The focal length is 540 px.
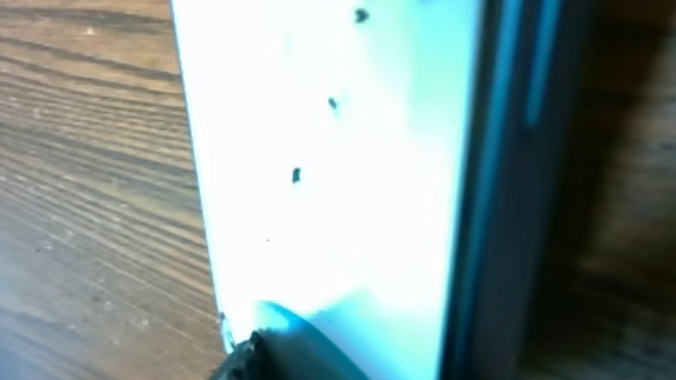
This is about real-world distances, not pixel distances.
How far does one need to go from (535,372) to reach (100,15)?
0.365 feet

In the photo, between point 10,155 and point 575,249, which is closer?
point 575,249

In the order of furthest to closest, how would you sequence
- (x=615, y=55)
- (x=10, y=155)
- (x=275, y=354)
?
(x=10, y=155), (x=275, y=354), (x=615, y=55)

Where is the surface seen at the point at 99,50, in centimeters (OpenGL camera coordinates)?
(-5.4, 3.2, -12.4)

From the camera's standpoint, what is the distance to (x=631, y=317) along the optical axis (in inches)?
2.81

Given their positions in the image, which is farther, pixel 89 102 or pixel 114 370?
pixel 114 370

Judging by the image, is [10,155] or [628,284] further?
[10,155]

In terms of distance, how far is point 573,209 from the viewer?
70 mm

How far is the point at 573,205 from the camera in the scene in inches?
2.74

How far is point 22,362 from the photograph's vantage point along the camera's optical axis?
0.982ft

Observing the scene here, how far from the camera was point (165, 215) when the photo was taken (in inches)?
5.42

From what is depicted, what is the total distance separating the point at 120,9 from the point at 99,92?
27mm

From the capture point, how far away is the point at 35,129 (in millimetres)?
163

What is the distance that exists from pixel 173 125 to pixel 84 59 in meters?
0.032

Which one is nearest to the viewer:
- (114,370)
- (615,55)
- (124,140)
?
(615,55)

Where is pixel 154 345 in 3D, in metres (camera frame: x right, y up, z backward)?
(-0.059, -0.050, -0.177)

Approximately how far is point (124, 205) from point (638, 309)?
126 millimetres

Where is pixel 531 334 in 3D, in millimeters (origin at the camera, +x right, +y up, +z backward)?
(30, -22, -82)

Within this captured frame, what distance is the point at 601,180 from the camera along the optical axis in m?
0.066

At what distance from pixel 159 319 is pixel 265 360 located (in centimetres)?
8.8

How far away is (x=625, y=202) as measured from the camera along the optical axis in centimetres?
6.5

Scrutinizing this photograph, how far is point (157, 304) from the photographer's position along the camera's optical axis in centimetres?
16.3
